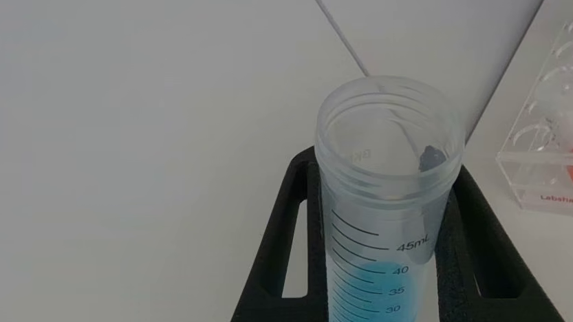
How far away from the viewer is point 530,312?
6.9 centimetres

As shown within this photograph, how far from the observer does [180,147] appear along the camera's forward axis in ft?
1.047

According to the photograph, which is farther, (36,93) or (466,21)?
(466,21)

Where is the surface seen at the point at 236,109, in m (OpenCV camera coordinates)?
(-0.036, -0.039, 0.344)

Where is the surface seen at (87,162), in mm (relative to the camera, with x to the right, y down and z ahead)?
(-120, 1, 286)

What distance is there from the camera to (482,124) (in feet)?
1.669

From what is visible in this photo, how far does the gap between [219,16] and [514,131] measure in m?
0.263

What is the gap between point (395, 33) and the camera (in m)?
0.441

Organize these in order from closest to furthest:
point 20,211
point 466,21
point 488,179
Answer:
point 20,211, point 488,179, point 466,21

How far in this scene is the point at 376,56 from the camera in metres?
0.427

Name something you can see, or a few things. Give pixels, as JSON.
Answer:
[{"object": "blue tube", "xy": [382, 234]}]

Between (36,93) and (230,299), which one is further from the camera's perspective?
(230,299)

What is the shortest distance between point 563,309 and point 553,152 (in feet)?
0.404

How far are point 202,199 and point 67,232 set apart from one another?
0.088m

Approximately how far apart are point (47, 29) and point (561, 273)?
404mm

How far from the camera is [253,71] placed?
0.351 metres

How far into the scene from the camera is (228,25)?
1.103ft

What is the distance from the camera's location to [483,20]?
0.534m
